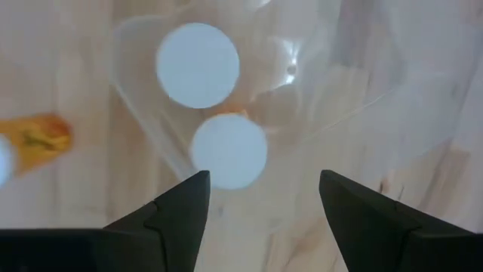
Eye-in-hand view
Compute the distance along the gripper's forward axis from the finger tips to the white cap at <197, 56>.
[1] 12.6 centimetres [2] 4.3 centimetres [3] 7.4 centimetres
2
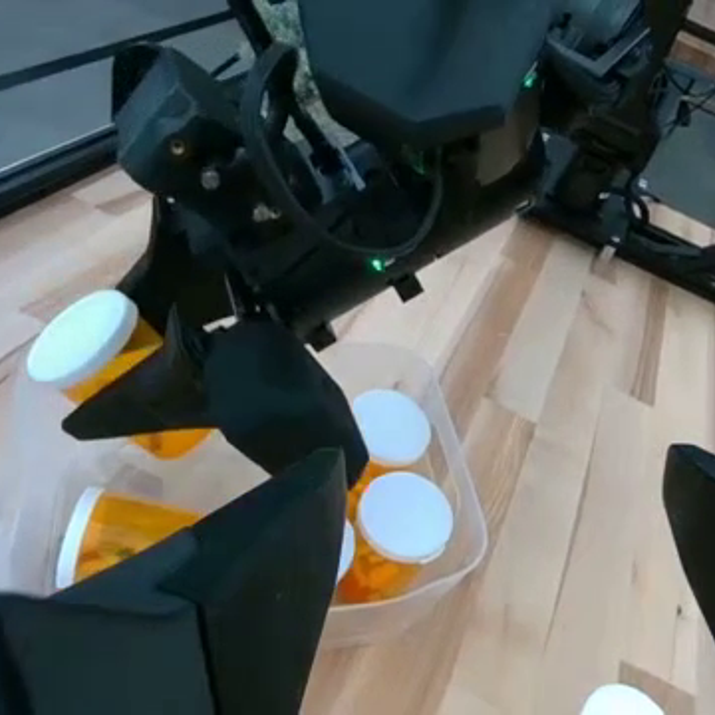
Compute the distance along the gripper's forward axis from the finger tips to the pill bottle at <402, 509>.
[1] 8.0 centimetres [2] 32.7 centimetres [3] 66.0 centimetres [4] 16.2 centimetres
4
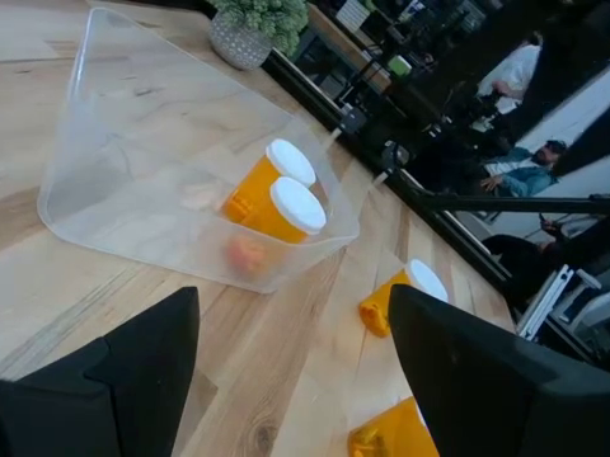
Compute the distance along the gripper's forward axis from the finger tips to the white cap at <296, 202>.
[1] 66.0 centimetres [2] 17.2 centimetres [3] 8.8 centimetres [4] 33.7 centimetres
2
